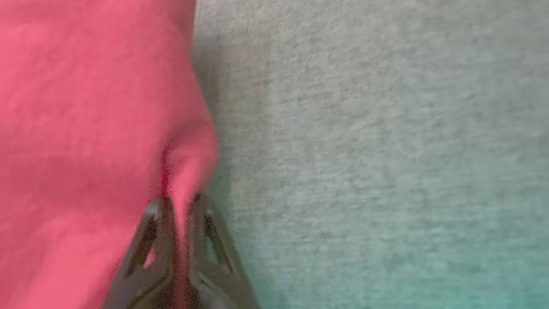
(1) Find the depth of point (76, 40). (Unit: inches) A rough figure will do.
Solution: 4 inches.
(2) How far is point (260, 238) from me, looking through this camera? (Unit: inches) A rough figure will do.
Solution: 4 inches.
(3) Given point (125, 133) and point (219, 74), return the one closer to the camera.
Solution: Point (125, 133).
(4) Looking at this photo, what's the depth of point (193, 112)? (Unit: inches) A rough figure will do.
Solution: 4 inches.
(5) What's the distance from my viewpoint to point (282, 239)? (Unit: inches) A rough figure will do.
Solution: 4 inches.
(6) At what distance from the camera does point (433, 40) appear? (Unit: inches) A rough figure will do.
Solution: 5 inches.
